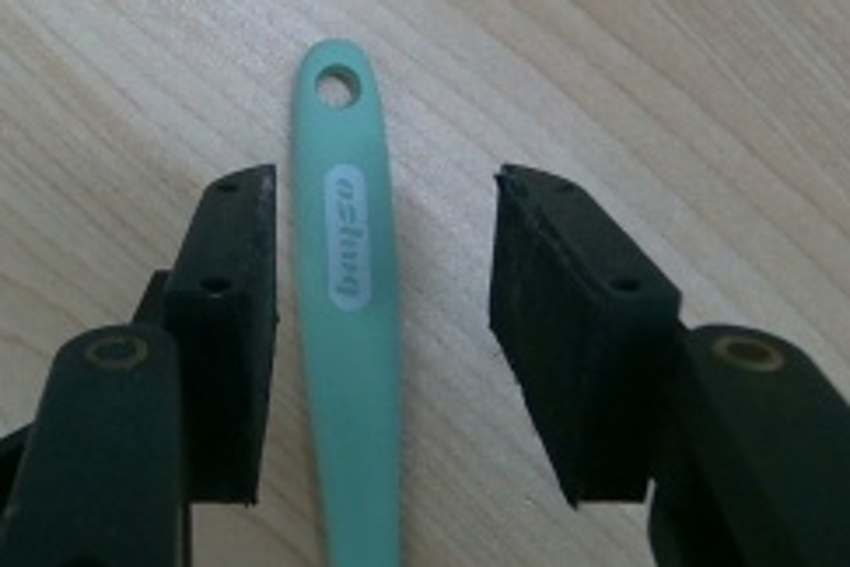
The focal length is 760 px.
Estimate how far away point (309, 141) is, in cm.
13.3
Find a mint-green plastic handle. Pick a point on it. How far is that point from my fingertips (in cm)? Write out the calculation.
Where the fingertips would meet: at (384, 222), depth: about 11.2 cm
Mint-green plastic handle: at (344, 176), depth: about 13.1 cm
Forward = object depth - fingertip depth = 13.1 - 11.2 = 1.9 cm
Right of the fingertips: about -0.5 cm
Down from the fingertips: about -0.7 cm
Total distance = sqrt(forward^2 + right^2 + down^2) = sqrt(1.9^2 + (-0.5)^2 + (-0.7)^2) = 2.1 cm
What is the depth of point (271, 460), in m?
0.135
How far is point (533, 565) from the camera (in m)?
0.137
